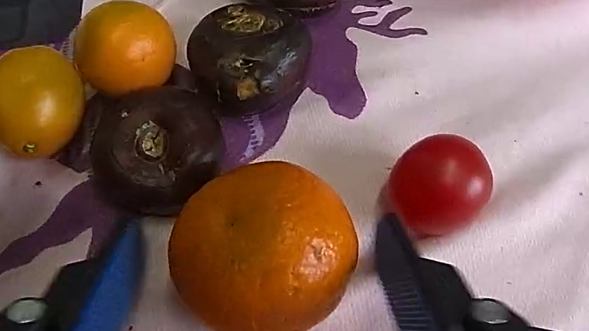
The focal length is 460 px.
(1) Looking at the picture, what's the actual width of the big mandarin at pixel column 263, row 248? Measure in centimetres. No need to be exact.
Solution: 4 cm
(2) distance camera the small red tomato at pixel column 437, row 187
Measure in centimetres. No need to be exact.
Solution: 12 cm
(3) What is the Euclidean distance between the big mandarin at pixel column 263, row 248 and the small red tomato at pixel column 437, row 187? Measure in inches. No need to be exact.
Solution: 2 in
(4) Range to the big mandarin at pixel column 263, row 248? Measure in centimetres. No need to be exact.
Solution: 9 cm
